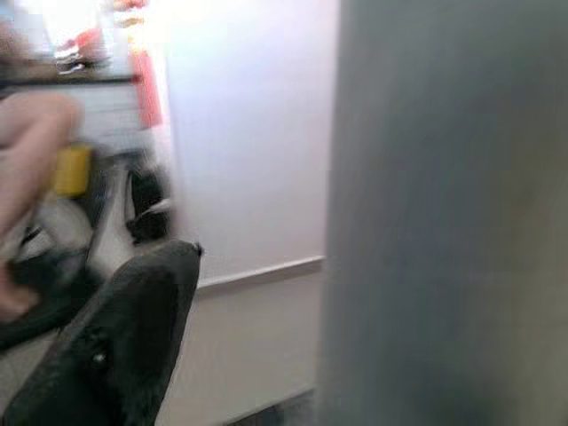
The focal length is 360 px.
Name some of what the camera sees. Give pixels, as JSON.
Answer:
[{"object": "blurred leg", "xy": [445, 213]}]

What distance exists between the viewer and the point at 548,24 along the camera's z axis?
11.4 cm

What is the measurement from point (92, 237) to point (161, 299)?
859mm

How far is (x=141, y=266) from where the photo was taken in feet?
0.246

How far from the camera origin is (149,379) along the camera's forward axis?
0.069m

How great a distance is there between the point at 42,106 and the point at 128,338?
1058mm

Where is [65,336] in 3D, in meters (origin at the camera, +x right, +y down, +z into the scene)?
(-0.036, 0.022, 0.061)

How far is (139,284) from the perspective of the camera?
7.1 cm

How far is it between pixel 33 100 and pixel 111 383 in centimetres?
108.5

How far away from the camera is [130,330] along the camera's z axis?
0.066m

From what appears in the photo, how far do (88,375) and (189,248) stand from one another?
3.8 centimetres

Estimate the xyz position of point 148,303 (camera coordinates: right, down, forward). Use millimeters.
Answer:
(-26, 19, 72)

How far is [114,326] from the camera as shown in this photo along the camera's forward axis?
6.4 cm

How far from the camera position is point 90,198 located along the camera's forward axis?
85.5cm

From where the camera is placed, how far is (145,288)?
72 mm
